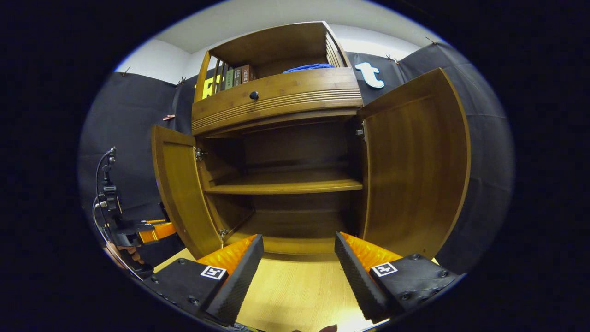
In camera coordinates, the bare inner shelf at (286,184) has a depth of 465 mm.
From where the picture was taken, the spot at pixel (323,229) is about 626 mm away.
Measured from the camera, the spot at pixel (322,260) is 493 mm away.
Straight-line distance, the spot at pixel (353,174) to the dark knob at (254,96): 420 mm.
The segment joining the spot at pixel (187,96) and the wooden shoe cabinet at (276,99) has a length of 902 mm.
Along the camera's viewing axis, the dark knob at (254,96) is 328 mm out.
The nearer to the camera, of the wooden shoe cabinet at (276,99) and the spot at pixel (317,209), is the wooden shoe cabinet at (276,99).
